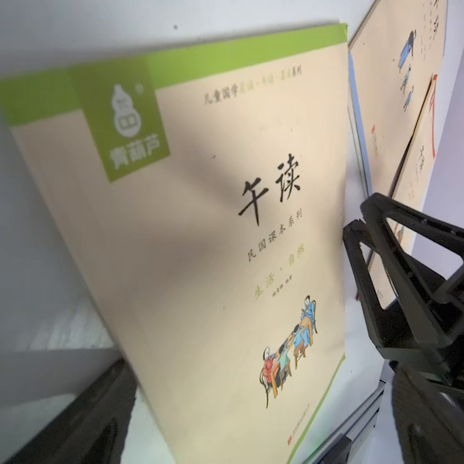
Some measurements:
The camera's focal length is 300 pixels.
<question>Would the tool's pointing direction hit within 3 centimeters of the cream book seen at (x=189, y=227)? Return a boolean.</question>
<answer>False</answer>
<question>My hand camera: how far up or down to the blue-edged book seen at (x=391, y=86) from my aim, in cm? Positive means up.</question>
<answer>+6.0</answer>
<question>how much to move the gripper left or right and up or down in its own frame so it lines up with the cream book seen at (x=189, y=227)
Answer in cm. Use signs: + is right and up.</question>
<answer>[-2.5, +3.5]</answer>
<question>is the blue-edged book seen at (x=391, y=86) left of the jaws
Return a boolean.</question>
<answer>False</answer>
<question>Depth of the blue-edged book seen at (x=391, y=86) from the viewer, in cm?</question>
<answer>24.2</answer>
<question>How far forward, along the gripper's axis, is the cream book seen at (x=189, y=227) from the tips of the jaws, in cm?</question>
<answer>2.5</answer>
